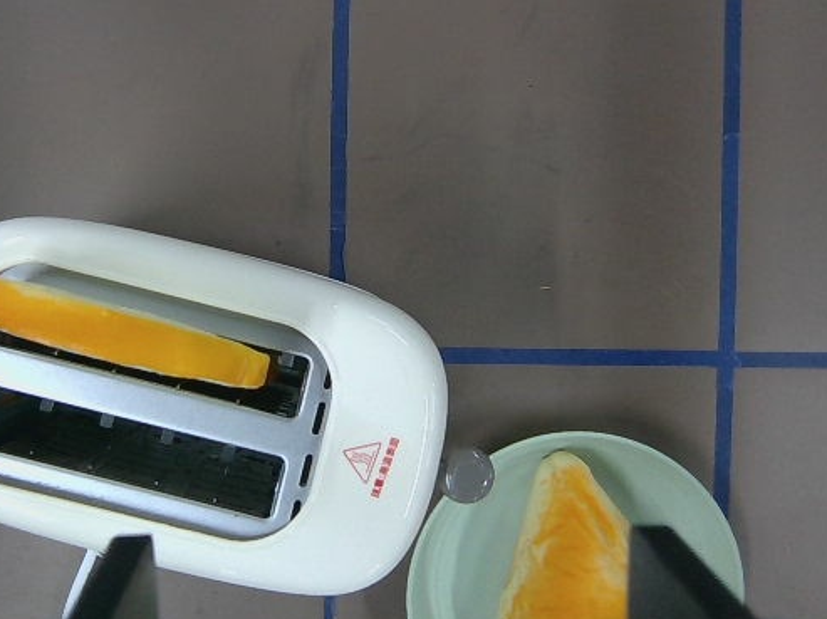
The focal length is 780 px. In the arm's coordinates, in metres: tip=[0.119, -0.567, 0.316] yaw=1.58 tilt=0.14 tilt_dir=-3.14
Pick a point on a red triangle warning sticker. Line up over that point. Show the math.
Red triangle warning sticker: at (361, 457)
Going straight down, the gripper lands at: (360, 420)
Offset right in the picture ≈ 0.000 m
Offset up in the picture ≈ -0.014 m
Picture right, in the arm's axes = (cos(yaw), sin(yaw)) = (cos(1.58), sin(1.58)) = (-0.009, 1.000)
Picture up, in the arm's axes = (-sin(yaw), cos(yaw)) = (-1.000, -0.009)
Move = offset right × picture right + offset up × picture up = 0.000 × (-0.009, 1.000) + (-0.014) × (-1.000, -0.009) = (0.014, 0.000) m
Goal = tip + move = (0.119, -0.567) + (0.014, 0.000) = (0.133, -0.567) m
Length of the move = √(0.014² + 0.000²) = 0.014 m
Lined up before moving (within 0.02 m)? 0.014 < 0.02, so yes
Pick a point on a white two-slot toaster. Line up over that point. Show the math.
White two-slot toaster: at (289, 483)
Going straight down, the gripper lands at: (360, 420)
Offset right in the picture ≈ -0.029 m
Offset up in the picture ≈ -0.026 m
Picture right, in the arm's axes = (cos(yaw), sin(yaw)) = (cos(1.58), sin(1.58)) = (-0.009, 1.000)
Picture up, in the arm's axes = (-sin(yaw), cos(yaw)) = (-1.000, -0.009)
Move = offset right × picture right + offset up × picture up = -0.029 × (-0.009, 1.000) + (-0.026) × (-1.000, -0.009) = (0.026, -0.029) m
Goal = tip + move = (0.119, -0.567) + (0.026, -0.029) = (0.145, -0.596) m
Length of the move = √(0.026² + (-0.029)²) = 0.039 m
Lined up before moving (within 0.02 m)? 0.039 ≥ 0.02, so no
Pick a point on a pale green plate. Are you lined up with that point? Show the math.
Pale green plate: at (462, 559)
Going straight down, the gripper lands at: (360, 420)
Offset right in the picture ≈ 0.065 m
Offset up in the picture ≈ -0.115 m
Picture right, in the arm's axes = (cos(yaw), sin(yaw)) = (cos(1.58), sin(1.58)) = (-0.009, 1.000)
Picture up, in the arm's axes = (-sin(yaw), cos(yaw)) = (-1.000, -0.009)
Move = offset right × picture right + offset up × picture up = 0.065 × (-0.009, 1.000) + (-0.115) × (-1.000, -0.009) = (0.114, 0.066) m
Goal = tip + move = (0.119, -0.567) + (0.114, 0.066) = (0.233, -0.501) m
Length of the move = √(0.114² + 0.066²) = 0.132 m
Lined up (within 0.02 m)? 0.132 ≥ 0.02, so no
